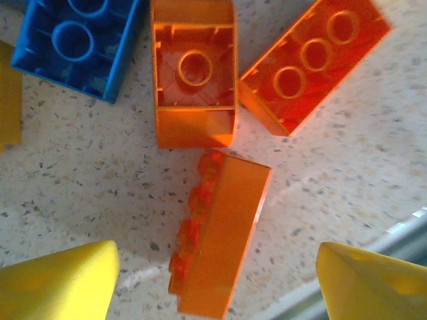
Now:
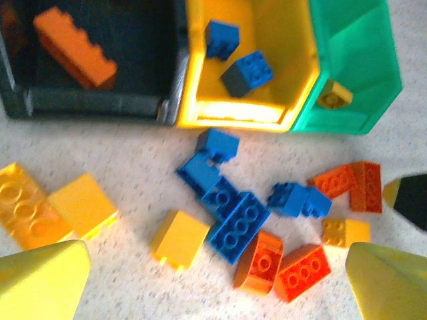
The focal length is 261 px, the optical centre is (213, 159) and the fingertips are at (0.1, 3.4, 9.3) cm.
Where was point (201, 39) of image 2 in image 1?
out of view
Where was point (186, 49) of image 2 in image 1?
out of view
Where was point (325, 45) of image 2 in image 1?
out of view
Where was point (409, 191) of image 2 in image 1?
out of view
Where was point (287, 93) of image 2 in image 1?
out of view
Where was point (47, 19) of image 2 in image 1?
out of view
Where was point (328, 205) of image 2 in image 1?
out of view
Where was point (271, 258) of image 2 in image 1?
[210, 47]
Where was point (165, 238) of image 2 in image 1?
out of view
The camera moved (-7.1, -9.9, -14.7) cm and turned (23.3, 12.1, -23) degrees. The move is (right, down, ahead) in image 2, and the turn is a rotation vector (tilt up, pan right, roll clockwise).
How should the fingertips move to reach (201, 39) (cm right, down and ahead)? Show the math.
In image 1: out of view, so can't triangulate
Estimated depth ≈ 18.8 cm
Right of the camera ≈ -0.9 cm
Down from the camera ≈ -8.8 cm
Offset = (right, down, depth) − fingertips = (-0.9, -8.8, 18.8) − (0.1, 3.4, 9.3) = (-1.0, -12.2, 9.5) cm
Between the fingers? no
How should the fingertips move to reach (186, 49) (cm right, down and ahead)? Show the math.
In image 1: out of view, so can't triangulate
Estimated depth ≈ 18.3 cm
Right of the camera = (x − centre x) × depth / focal length = (186 − 213) × 18.3 / 261 = -1.9 cm
Down from the camera = (y − centre y) × depth / focal length = (49 − 159) × 18.3 / 261 = -7.7 cm
Offset = (right, down, depth) − fingertips = (-1.9, -7.7, 18.3) − (0.1, 3.4, 9.3) = (-2.0, -11.1, 9.0) cm
Between the fingers? no
